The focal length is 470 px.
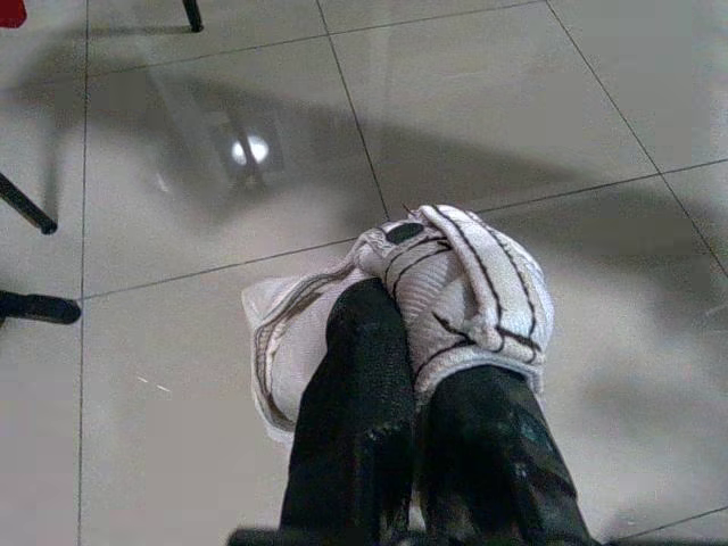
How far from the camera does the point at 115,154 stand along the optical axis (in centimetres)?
96.2

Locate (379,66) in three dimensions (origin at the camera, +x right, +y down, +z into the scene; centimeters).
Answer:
(2.8, -48.8, 107.7)

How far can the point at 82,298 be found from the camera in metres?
0.839

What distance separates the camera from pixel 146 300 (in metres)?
0.830

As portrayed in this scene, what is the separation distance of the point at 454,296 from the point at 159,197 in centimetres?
96.4

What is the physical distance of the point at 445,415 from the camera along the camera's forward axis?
0.201 feet

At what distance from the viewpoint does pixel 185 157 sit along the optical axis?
0.959 meters

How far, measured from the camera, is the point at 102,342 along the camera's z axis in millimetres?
801

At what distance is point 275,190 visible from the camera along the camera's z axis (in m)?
0.928

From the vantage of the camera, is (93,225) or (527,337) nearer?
(527,337)

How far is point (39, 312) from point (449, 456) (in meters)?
0.922

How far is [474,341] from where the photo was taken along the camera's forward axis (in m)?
0.066

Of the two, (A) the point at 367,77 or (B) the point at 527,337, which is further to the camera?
(A) the point at 367,77

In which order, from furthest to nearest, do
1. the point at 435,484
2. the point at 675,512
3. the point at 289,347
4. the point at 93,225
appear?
the point at 93,225 > the point at 675,512 > the point at 289,347 > the point at 435,484

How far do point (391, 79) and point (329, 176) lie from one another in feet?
1.008

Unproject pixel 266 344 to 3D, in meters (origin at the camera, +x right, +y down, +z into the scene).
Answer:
(-0.028, 0.019, 0.131)

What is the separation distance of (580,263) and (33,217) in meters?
1.012

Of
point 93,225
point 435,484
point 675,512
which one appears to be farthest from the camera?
point 93,225

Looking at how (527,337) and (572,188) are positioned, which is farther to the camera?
(572,188)

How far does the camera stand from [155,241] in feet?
2.889

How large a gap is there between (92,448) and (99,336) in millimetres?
187

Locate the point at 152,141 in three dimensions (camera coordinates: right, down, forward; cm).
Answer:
(-45.4, -28.4, 97.7)

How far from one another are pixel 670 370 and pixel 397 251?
90.1 centimetres
